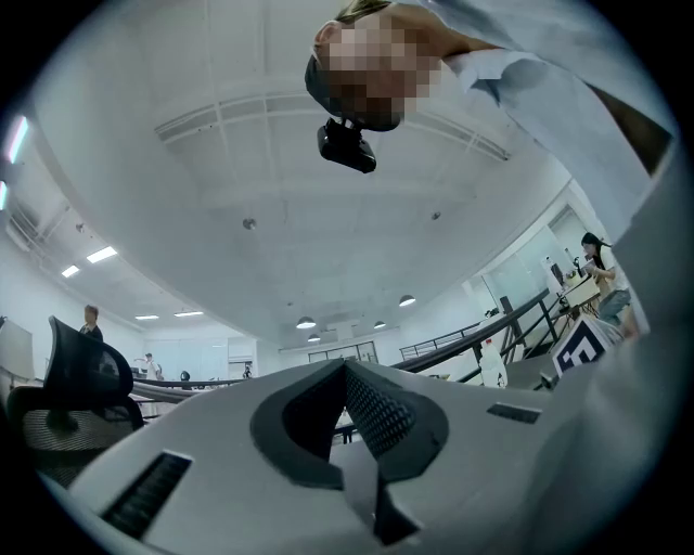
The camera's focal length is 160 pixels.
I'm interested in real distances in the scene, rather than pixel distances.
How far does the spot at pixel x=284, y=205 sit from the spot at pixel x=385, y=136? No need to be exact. 6 feet
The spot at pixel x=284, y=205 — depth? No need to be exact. 8 feet
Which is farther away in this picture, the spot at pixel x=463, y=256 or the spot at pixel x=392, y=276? The spot at pixel x=392, y=276
